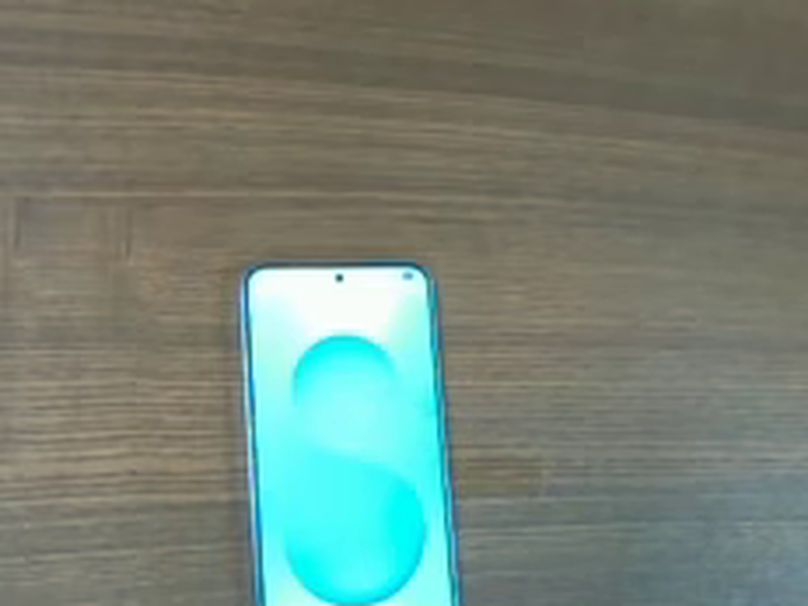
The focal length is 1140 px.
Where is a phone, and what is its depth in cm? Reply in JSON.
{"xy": [351, 506], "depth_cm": 39.4}
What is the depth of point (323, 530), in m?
0.388
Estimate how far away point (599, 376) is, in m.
0.447
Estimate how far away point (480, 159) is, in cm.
44.5
